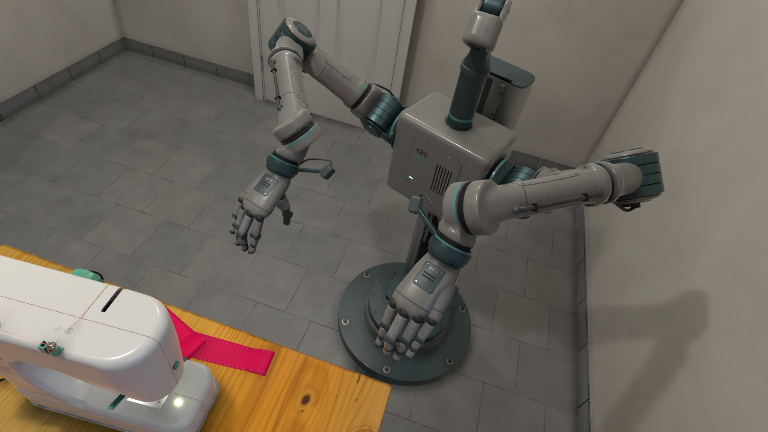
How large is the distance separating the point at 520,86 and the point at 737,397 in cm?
82.1

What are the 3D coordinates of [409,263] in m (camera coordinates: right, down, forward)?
(0.097, 0.181, 1.682)

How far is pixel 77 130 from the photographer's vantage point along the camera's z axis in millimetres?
2350

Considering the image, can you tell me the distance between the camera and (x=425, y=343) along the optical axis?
1644 millimetres

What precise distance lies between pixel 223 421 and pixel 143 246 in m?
1.39

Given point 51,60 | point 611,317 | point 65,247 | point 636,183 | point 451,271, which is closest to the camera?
point 451,271

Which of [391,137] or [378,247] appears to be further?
[378,247]

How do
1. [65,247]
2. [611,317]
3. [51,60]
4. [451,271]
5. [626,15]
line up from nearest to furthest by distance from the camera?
[451,271], [611,317], [65,247], [626,15], [51,60]

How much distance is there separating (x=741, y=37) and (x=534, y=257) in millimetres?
1152

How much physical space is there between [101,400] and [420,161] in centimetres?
79.9

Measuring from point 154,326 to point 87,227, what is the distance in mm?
1661

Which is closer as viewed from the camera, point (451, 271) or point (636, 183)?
point (451, 271)

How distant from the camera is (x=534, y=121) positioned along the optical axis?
8.060 ft

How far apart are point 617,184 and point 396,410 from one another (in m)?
1.19

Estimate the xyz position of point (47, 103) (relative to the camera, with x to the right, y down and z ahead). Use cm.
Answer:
(-188.1, -62.9, 247.1)

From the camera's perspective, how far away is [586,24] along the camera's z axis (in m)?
2.06

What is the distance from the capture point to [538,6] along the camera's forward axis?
81.49 inches

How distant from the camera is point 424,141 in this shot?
106.6cm

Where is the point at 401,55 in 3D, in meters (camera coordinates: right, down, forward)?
(0.091, -0.833, 2.294)

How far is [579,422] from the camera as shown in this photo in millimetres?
1599

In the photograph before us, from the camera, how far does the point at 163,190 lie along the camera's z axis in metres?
2.13

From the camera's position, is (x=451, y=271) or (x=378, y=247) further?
(x=378, y=247)

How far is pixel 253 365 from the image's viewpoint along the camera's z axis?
0.82 meters
